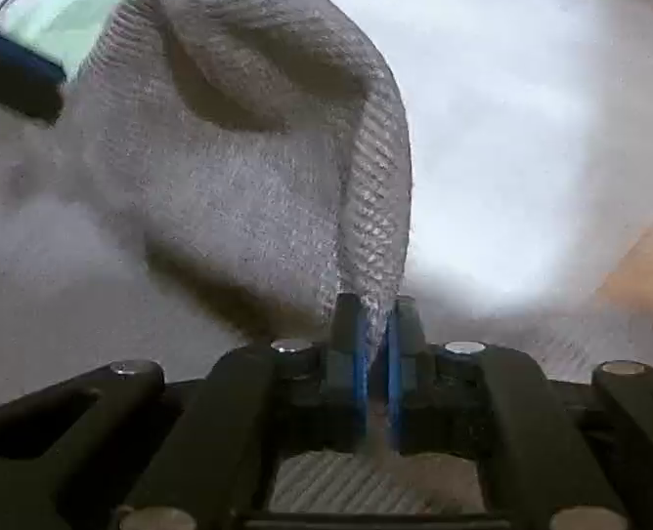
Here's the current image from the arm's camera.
What depth does the camera see the surface at (426,52) at? Use a full sentence.
Answer:
Looking through the camera, the surface at (426,52) is about 527 mm away.
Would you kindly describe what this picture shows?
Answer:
A black gripper with blue inner pads pinches the edge of a grey textured cloth above a pale surface, with a dark object and a patch of light green at the upper left.
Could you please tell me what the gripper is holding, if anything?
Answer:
A piece of grey fabric
Could you estimate how far the spot seen at (564,111) is from the camera? Tell me briefly.
Answer:
The depth of the spot seen at (564,111) is 480 mm.
The surface at (605,407) — depth? Use a full sentence.
Answer:
In camera coordinates, the surface at (605,407) has a depth of 84 mm.
How far from the surface at (426,52) is the spot seen at (564,111)? Use a full sentence.
Answer:
As the crow flies, the spot seen at (564,111) to the surface at (426,52) is 115 mm.
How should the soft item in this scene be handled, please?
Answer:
Keep a firm but gentle grip on its edge and move it slowly so that it doesn't slip or snag.
